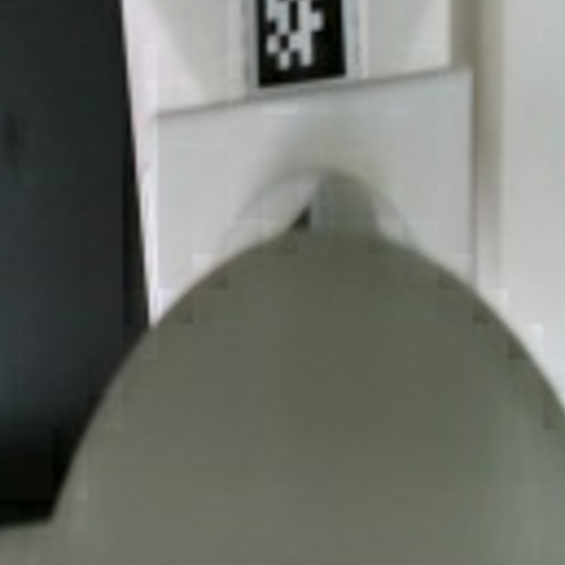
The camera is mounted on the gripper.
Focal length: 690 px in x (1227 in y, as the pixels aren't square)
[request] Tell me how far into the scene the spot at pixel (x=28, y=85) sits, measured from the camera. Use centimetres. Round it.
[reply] Maybe 18 cm.
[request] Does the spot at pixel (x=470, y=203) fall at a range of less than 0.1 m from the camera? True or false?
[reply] False
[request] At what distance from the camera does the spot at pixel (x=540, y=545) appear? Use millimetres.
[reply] 68 mm, roughly.
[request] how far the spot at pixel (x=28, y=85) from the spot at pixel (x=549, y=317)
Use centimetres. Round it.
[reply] 13 cm
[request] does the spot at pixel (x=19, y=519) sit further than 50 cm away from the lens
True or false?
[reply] False
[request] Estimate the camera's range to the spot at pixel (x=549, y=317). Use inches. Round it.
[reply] The camera is 6 in from the spot at pixel (x=549, y=317).
